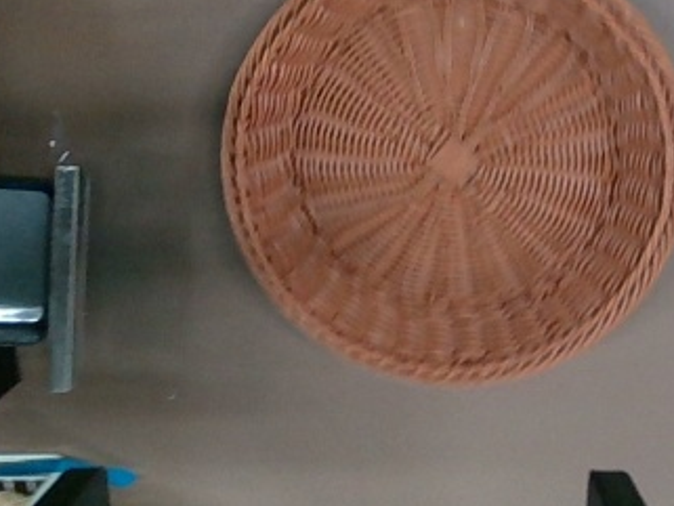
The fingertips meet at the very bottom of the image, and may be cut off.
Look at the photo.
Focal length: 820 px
**How far do I need to slide sideways to line up with the basket @ (456, 154)?**
That's 4 cm to the right.

**According to the camera on the gripper, do we move up or down to point at the basket @ (456, 154)?**
Up from the camera's view.

**Distance from the jaw tips to the basket @ (456, 154) along the approach axis?**
Looks like 39 cm.

